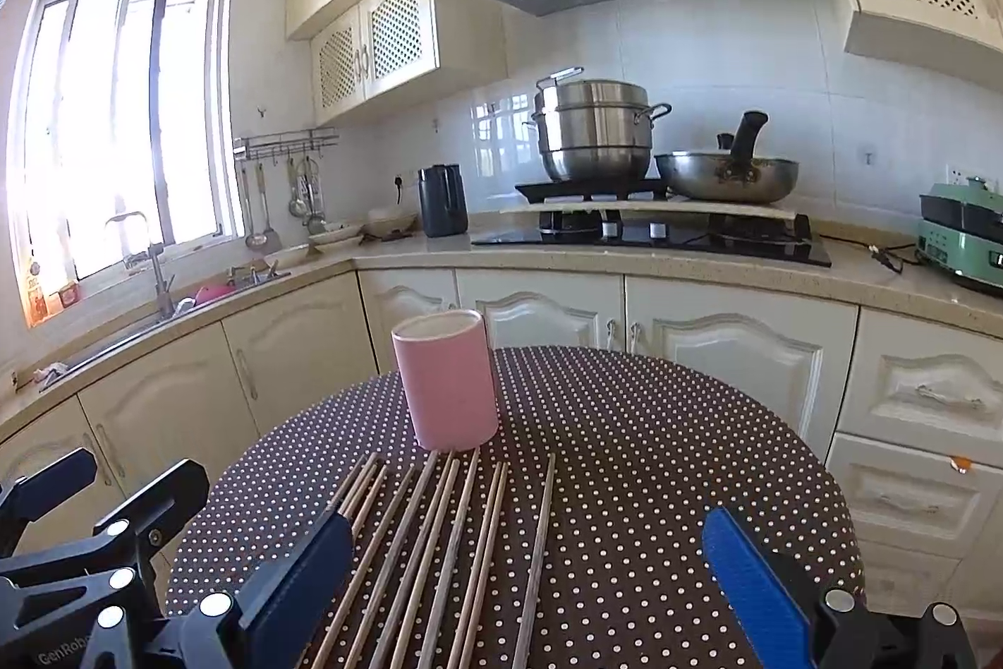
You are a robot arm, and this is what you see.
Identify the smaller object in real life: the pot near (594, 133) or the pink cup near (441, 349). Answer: pink cup
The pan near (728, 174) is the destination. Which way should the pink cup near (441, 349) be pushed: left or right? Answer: right
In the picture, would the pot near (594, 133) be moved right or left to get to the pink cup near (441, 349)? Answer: left
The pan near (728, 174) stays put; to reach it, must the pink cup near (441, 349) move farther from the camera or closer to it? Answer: farther
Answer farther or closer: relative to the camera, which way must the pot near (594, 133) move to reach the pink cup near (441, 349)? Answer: closer
